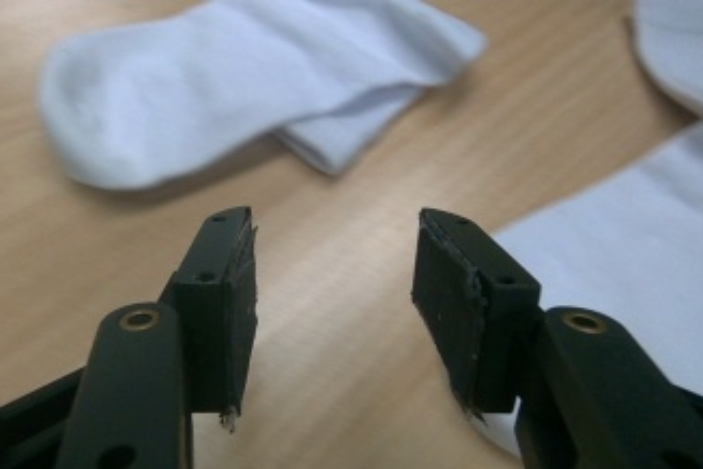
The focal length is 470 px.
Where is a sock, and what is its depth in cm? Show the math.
Location: (164, 91)
Edges: (39, 106), (459, 70)
Apparent size = sqrt((459 - 39)^2 + (106 - 70)^2) = 422 px
True size: about 15.8 cm
Depth = focal length * true size / apparent size = 470 * 15.8 / 422 = 17.6 cm
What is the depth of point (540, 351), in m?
0.07
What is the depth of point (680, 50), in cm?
22.2
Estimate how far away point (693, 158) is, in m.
0.19
